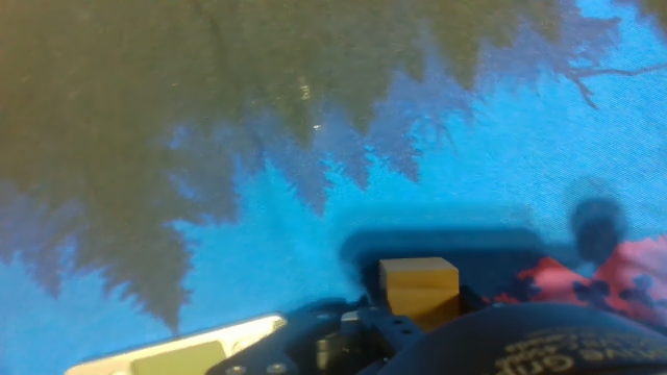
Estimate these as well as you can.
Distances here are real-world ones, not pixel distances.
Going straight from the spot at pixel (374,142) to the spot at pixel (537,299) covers 110 mm.
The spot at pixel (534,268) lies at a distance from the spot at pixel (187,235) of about 168 mm.
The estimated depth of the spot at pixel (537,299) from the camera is 230 mm.
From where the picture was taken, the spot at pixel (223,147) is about 223 mm away.
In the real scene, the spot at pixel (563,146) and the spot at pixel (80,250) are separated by 236 mm, point to point.
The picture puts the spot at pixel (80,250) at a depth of 223 mm.
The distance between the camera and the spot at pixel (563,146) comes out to 229 mm.
